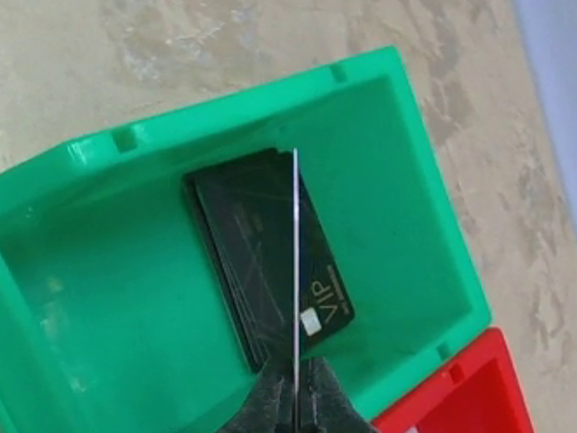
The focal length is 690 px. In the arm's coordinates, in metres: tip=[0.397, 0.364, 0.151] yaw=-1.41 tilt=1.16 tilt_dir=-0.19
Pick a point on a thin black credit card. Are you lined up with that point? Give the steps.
Thin black credit card: at (242, 195)
Going straight down, the gripper lands at: (80, 380)
Gap right in the image ~ 0.066 m
Gap up in the image ~ 0.081 m
Image right, in the arm's axes = (cos(yaw), sin(yaw)) = (cos(-1.41), sin(-1.41)) = (0.160, -0.987)
Image up, in the arm's axes = (-sin(yaw), cos(yaw)) = (0.987, 0.160)
Move = gap right * image right + gap up * image up = 0.066 * (0.160, -0.987) + 0.081 * (0.987, 0.160) = (0.091, -0.052) m
Target = tip + move = (0.397, 0.364) + (0.091, -0.052) = (0.488, 0.312) m
Length of the move = sqrt(0.091**2 + (-0.052)**2) = 0.105 m
Lined up (within 0.02 m)? 0.105 >= 0.02, so no
